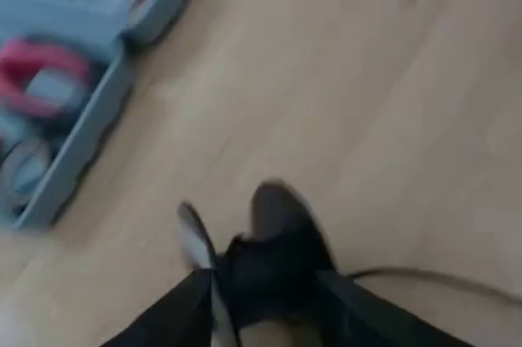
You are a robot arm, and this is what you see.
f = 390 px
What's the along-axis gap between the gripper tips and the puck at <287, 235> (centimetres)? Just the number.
2.6
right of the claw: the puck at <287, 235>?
yes
